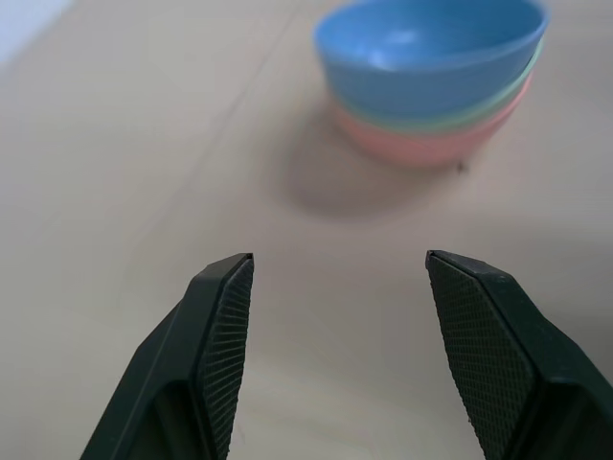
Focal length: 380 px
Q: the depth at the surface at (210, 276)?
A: ~7.9 centimeters.
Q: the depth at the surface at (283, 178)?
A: ~29.6 centimeters.
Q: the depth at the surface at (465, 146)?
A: ~25.4 centimeters.
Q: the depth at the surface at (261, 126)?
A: ~33.3 centimeters.
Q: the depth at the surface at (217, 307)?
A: ~7.0 centimeters.
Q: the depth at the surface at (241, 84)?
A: ~37.2 centimeters.
